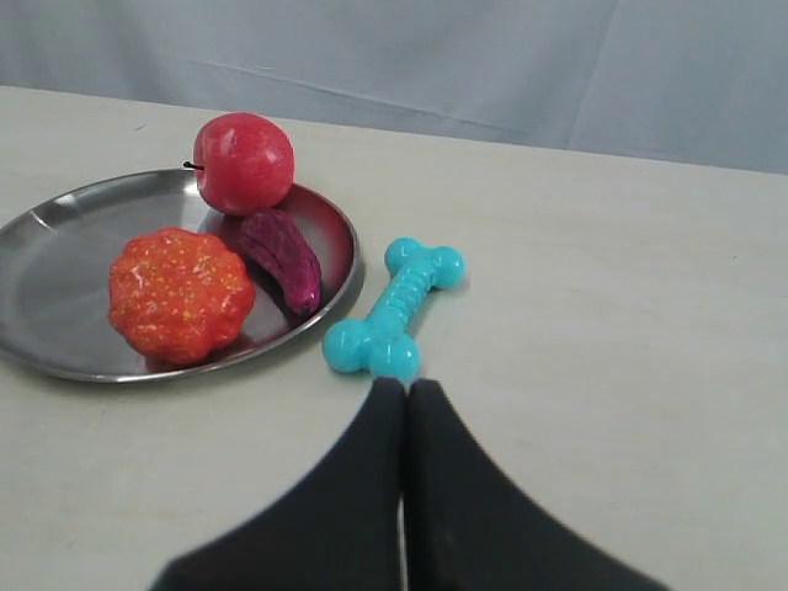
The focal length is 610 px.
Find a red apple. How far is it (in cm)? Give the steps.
Position in the image: (244, 163)
Opposite edges: (198, 187), (287, 139)
Size in pixels = √((287 - 198)² + (187 - 139)²) = 101 px
Actual size ≈ 7.9 cm
Distance = focal length × actual size / size in pixels = 610 × 7.9 / 101 = 47.7 cm
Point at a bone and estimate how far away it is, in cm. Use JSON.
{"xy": [373, 344], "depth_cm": 35.4}
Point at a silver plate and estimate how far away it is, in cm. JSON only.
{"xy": [58, 249], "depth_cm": 44.8}
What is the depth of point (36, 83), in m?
1.034
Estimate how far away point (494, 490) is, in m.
0.078
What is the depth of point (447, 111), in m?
1.026
